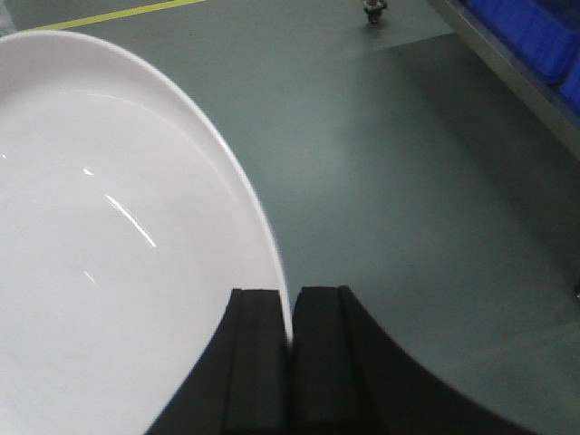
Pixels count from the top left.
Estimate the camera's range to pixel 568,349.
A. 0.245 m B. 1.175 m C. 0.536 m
B. 1.175 m
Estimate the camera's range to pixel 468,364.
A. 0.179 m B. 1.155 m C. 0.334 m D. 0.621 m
B. 1.155 m
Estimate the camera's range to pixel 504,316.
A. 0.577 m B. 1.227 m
B. 1.227 m
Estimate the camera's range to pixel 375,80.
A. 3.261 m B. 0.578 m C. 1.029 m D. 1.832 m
D. 1.832 m
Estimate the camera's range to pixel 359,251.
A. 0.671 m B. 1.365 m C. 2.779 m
B. 1.365 m
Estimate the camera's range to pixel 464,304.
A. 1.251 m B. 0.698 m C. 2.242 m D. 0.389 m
A. 1.251 m
